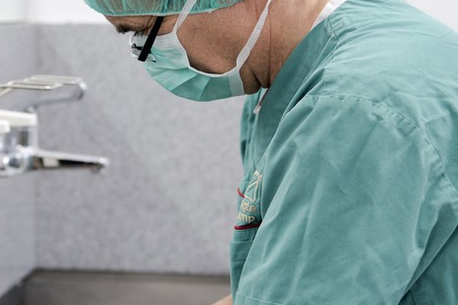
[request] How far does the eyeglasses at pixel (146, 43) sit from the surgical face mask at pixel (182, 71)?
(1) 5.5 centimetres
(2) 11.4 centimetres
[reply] (1) 5.5 centimetres
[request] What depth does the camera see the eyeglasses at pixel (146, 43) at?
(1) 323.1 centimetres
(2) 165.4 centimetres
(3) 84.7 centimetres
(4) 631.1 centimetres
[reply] (2) 165.4 centimetres
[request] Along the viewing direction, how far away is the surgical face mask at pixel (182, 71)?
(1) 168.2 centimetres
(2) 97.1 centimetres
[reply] (1) 168.2 centimetres
